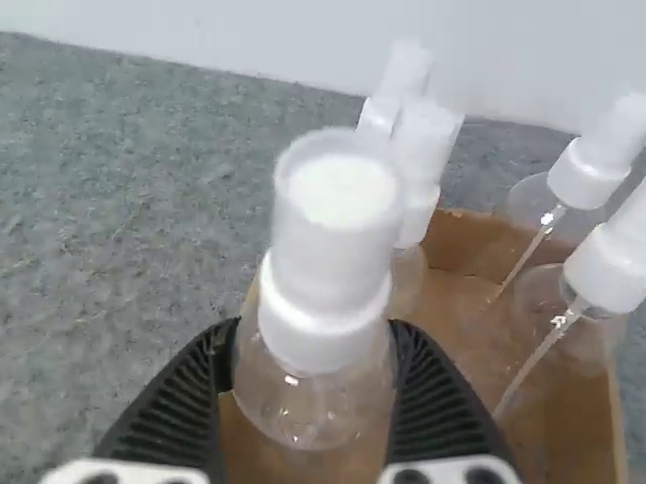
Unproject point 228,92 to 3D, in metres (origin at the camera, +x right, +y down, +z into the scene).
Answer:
(-0.089, -0.131, 0.395)

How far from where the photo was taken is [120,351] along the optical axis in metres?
0.249

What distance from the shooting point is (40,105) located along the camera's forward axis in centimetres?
36.1

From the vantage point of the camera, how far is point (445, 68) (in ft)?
1.243

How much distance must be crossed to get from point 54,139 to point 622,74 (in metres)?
0.438

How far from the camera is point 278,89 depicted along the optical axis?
40.4 centimetres

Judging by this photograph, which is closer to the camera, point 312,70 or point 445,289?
point 445,289

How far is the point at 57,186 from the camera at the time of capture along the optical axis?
31.4 cm

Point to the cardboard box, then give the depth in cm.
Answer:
(464, 292), 28.4 cm

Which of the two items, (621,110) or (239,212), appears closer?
(621,110)

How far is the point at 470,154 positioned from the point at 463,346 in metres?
0.176

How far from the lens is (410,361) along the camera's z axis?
107 millimetres

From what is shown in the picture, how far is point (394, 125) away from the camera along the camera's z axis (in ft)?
0.550

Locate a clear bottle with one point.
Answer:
[326, 303]

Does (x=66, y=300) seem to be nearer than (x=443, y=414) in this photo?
No

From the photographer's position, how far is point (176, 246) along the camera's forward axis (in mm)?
293

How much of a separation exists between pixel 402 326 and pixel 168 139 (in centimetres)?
29.2

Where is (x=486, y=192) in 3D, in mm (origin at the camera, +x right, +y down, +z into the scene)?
(118, -39, 350)

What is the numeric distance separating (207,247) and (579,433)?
9.01 inches
